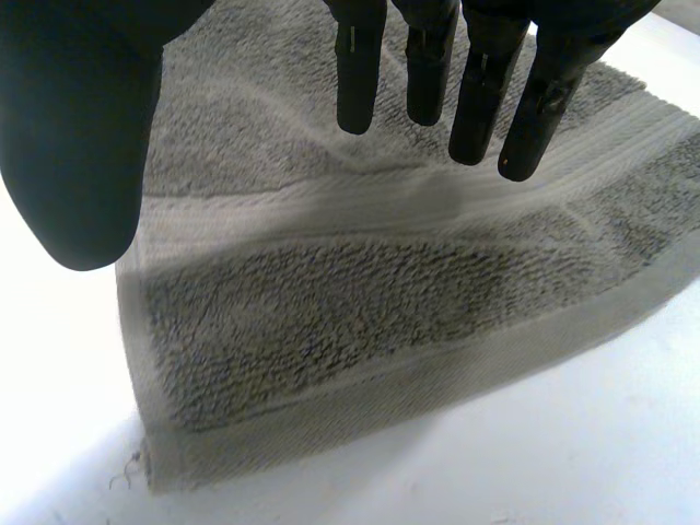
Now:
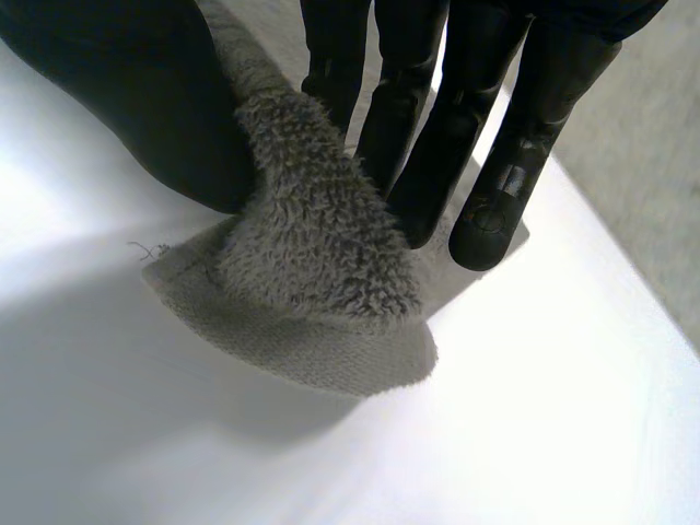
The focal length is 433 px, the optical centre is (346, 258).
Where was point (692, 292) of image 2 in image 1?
out of view
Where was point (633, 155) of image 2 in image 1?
out of view
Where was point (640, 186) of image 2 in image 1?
out of view
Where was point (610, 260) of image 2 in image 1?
out of view
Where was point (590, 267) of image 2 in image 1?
out of view
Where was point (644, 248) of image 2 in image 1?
out of view
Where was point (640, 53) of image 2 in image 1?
out of view
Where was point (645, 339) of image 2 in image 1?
out of view
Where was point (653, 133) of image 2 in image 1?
out of view
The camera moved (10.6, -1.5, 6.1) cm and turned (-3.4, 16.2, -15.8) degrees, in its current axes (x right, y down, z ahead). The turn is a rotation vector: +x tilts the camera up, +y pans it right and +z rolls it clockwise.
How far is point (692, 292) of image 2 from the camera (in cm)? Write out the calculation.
In image 1: out of view, so can't triangulate
Depth ≈ 55.0 cm
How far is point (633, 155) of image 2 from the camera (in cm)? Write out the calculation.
In image 1: out of view, so can't triangulate
Depth ≈ 54.7 cm
